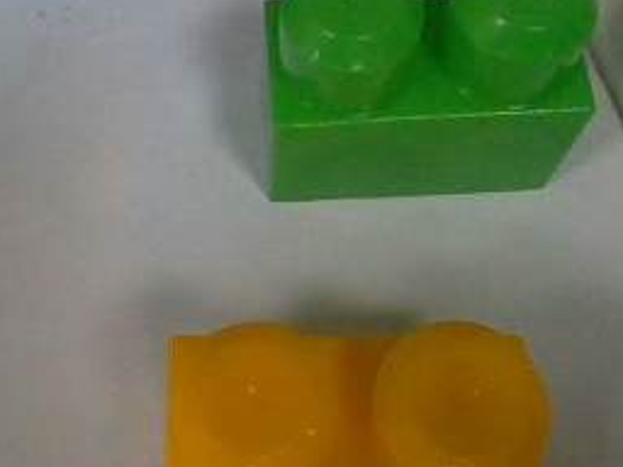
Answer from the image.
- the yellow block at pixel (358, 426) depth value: 16.0 cm
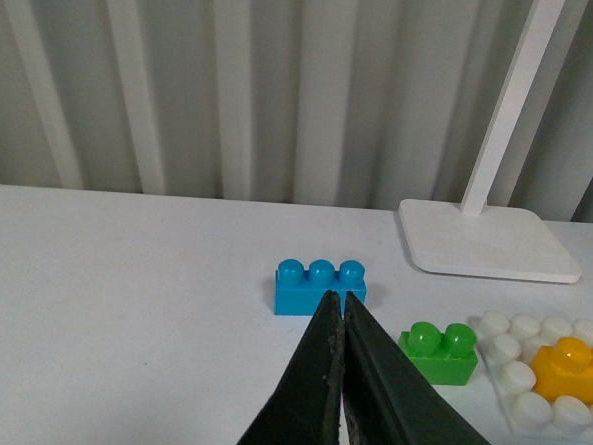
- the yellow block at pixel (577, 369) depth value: 32.9 cm
